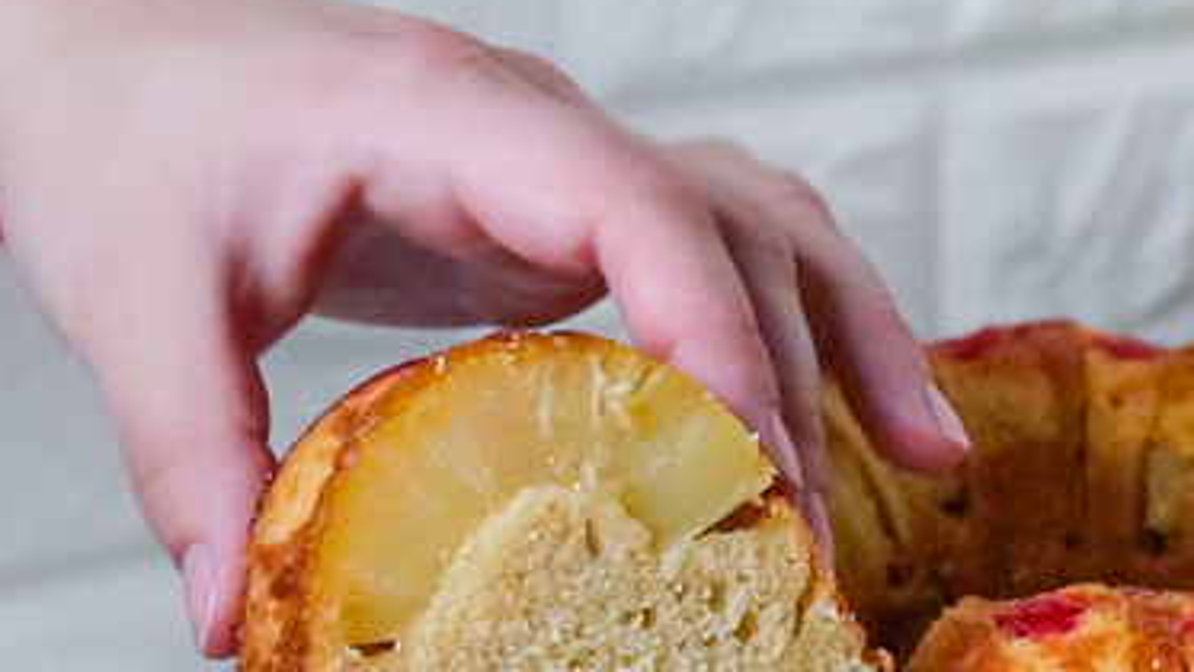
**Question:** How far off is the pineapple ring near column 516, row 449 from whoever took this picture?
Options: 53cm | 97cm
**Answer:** 53cm

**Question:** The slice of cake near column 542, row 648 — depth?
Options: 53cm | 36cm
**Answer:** 53cm

